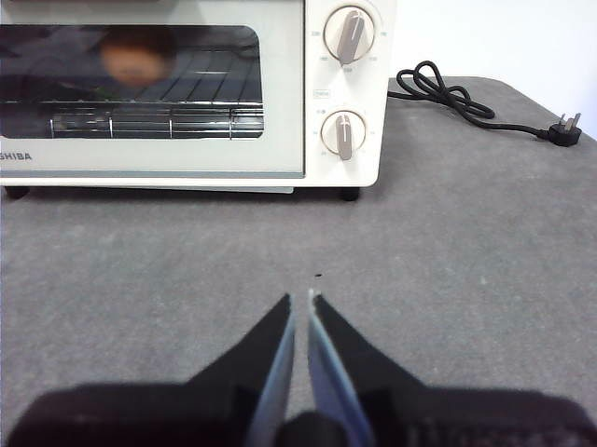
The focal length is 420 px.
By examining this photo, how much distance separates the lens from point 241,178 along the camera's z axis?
1.215 feet

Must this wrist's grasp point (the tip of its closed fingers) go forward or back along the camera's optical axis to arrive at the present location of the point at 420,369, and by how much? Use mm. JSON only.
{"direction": "forward", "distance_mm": 117}

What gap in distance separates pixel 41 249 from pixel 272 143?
203mm

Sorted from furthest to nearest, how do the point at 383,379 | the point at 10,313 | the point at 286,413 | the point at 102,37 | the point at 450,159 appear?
the point at 450,159 → the point at 102,37 → the point at 10,313 → the point at 286,413 → the point at 383,379

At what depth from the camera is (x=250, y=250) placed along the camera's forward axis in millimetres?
340

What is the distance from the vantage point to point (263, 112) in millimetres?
340

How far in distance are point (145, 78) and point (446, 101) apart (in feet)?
1.431

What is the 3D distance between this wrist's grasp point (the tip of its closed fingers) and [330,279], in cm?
18.2

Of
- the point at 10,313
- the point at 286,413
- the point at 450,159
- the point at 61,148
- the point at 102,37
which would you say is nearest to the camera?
the point at 286,413

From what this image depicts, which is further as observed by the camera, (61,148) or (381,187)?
(381,187)

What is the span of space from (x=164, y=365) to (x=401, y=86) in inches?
20.42

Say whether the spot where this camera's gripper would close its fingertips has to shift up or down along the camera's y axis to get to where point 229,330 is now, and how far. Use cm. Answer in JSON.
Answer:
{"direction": "down", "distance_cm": 4.4}

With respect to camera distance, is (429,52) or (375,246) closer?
(375,246)

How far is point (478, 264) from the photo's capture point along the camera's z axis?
332 millimetres

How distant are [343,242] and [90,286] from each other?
19.5 cm

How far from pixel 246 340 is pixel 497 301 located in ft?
0.836

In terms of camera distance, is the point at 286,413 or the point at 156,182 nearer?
the point at 286,413

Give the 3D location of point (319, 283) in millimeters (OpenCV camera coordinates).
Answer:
(10, 46, 311)

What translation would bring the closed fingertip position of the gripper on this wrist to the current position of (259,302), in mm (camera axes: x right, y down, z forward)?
(-32, 30, 159)

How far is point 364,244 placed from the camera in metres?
0.351

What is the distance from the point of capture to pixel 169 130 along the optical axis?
1.151ft

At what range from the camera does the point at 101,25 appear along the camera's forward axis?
30.3 centimetres

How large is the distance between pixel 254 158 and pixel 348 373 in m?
0.296

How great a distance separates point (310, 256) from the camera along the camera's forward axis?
33.6 cm

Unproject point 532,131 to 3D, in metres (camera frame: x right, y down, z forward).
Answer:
(0.285, -0.114, 0.534)

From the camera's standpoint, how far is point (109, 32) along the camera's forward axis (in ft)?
1.007

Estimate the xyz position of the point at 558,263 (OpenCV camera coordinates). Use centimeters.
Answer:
(20.1, 3.3, 33.7)
